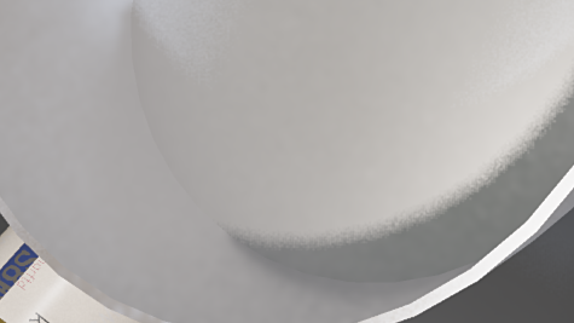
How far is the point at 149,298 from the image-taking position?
0.28 meters

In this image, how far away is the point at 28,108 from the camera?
1.069 feet

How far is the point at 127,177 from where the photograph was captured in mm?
359

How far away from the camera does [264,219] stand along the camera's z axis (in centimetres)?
37.8

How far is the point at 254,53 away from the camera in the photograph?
380mm

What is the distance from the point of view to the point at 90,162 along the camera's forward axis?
34.3 cm

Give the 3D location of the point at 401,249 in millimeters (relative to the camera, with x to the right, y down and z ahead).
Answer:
(40, 31, 360)

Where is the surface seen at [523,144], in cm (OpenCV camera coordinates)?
(7.9, -0.6, 34.6)

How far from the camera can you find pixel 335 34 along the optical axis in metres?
0.37

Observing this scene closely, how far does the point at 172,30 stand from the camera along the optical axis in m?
0.39

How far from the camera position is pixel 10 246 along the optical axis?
415 mm
